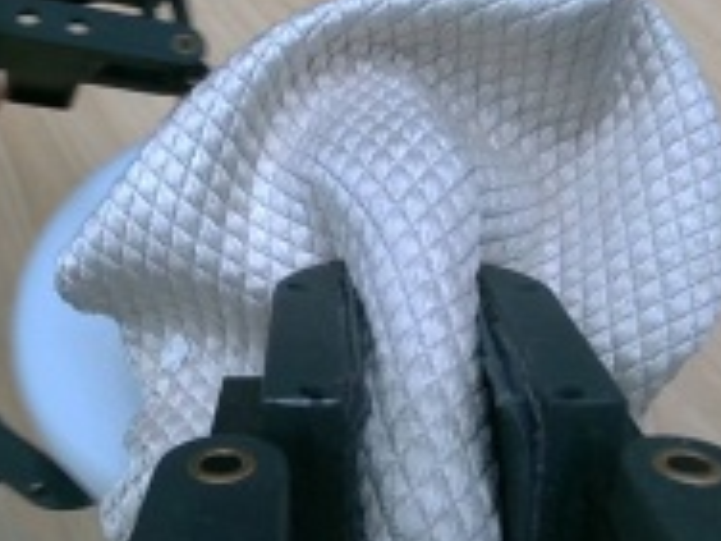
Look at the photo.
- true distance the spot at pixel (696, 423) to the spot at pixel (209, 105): 196 mm.
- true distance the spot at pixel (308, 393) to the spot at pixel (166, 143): 45 mm.
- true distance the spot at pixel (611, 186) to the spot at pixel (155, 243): 63 mm.
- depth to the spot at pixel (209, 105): 105 mm.
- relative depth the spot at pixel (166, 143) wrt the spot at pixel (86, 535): -133 mm.
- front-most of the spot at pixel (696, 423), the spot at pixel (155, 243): The spot at pixel (155, 243).
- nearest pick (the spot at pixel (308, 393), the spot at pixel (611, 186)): The spot at pixel (308, 393).
